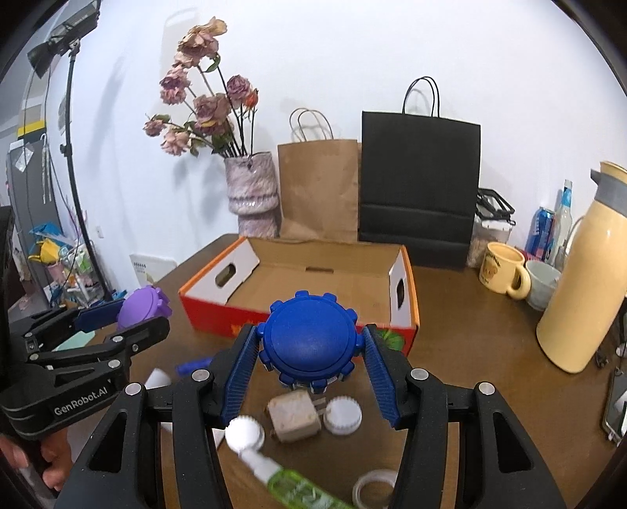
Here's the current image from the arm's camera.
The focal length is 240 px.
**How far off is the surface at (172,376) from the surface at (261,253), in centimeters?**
approx. 31.9 cm

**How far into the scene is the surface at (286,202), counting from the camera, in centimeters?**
approx. 60.5 cm

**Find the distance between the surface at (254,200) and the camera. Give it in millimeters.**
approx. 552 mm

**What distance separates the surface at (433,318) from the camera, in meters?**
approx. 0.348 m

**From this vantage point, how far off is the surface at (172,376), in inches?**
approx. 10.3 in

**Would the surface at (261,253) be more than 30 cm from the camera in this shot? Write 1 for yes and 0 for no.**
1

